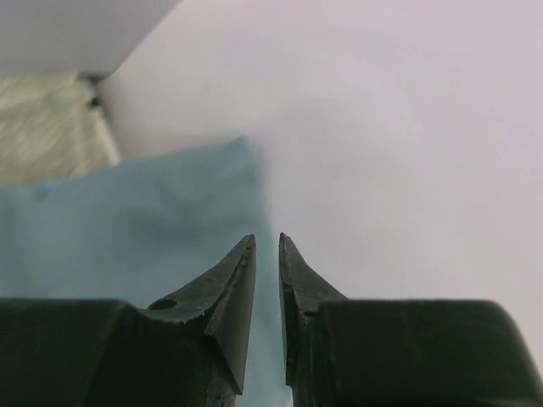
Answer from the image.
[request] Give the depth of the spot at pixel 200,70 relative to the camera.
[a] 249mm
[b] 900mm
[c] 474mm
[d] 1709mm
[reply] a
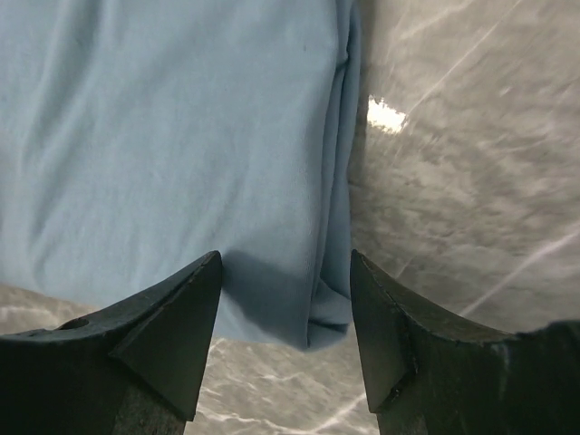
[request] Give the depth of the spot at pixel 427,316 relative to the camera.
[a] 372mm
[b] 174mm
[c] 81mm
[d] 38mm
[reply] c
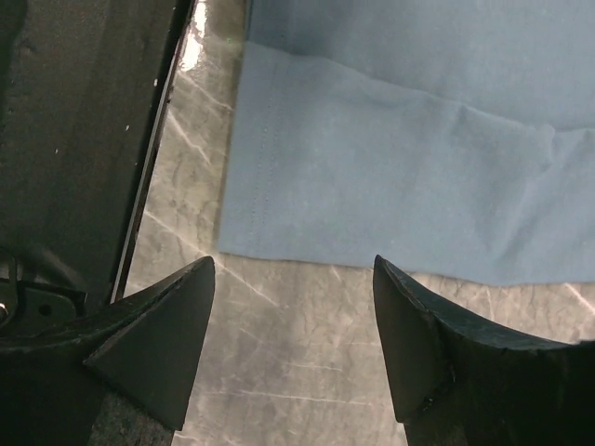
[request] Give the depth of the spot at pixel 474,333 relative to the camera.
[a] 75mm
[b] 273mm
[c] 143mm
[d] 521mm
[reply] a
